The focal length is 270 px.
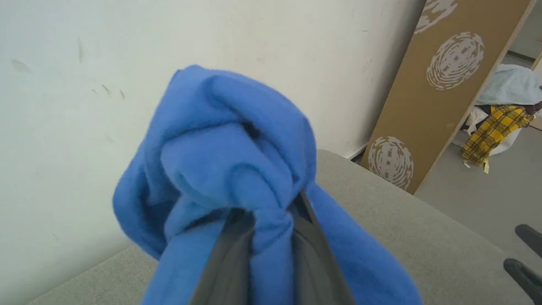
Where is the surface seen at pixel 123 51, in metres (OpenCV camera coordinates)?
(-0.192, -0.132, 0.358)

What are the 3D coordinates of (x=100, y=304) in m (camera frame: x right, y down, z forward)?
(-0.214, 0.190, 0.332)

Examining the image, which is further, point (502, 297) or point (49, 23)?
point (502, 297)

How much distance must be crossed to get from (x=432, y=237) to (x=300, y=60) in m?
0.450

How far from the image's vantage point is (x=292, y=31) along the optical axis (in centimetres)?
55.1

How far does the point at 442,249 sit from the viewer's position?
0.462m

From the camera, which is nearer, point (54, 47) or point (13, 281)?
point (54, 47)

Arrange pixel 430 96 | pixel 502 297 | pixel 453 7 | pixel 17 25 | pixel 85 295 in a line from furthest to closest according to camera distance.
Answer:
pixel 430 96
pixel 453 7
pixel 502 297
pixel 85 295
pixel 17 25

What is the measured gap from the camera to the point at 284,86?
0.613 meters

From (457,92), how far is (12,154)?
1022 mm

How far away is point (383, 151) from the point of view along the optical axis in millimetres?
1034

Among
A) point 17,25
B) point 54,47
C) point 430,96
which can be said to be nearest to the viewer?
point 17,25

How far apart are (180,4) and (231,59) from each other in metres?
0.123

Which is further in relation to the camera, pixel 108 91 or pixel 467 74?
pixel 467 74

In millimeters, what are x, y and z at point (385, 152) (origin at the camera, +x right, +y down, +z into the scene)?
(443, 0, 1028)

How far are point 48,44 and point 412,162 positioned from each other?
102.1cm

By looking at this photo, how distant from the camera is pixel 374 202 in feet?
1.766

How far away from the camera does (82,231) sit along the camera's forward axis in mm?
441

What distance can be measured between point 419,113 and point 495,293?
2.090 feet

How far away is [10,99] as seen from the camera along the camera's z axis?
301 mm

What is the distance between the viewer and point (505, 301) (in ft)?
1.270

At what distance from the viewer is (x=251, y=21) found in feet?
1.549

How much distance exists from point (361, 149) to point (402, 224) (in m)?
0.699
